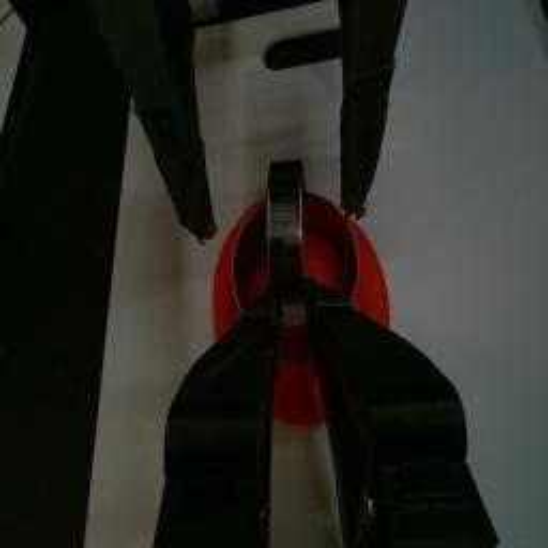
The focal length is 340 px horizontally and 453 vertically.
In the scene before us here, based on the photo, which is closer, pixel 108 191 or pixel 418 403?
pixel 418 403

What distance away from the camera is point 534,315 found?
146 millimetres

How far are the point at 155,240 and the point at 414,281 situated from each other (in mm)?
135

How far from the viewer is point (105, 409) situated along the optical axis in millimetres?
164

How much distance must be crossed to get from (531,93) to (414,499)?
18.5 cm

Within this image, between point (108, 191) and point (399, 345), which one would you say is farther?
point (108, 191)

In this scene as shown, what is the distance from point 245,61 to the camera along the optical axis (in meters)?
0.206

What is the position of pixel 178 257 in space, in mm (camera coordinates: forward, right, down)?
(178, -51, -6)

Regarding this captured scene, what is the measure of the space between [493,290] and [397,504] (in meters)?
0.117

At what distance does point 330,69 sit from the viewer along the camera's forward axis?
0.645 feet

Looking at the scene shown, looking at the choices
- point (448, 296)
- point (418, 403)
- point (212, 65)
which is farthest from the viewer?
point (212, 65)

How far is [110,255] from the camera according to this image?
0.184m

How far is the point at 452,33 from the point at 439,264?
0.107 m

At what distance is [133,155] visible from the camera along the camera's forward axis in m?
0.198

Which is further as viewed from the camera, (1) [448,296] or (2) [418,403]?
(1) [448,296]

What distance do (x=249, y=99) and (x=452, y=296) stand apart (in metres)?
0.137

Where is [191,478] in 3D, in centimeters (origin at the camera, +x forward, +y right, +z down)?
(7.0, -1.7, 3.2)

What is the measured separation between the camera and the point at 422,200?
6.58 inches

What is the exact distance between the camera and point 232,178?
0.187m

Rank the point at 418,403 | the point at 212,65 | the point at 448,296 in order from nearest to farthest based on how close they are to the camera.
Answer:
1. the point at 418,403
2. the point at 448,296
3. the point at 212,65

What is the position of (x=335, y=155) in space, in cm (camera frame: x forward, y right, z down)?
(18.3, 3.3, -4.9)

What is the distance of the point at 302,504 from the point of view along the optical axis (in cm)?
14.5
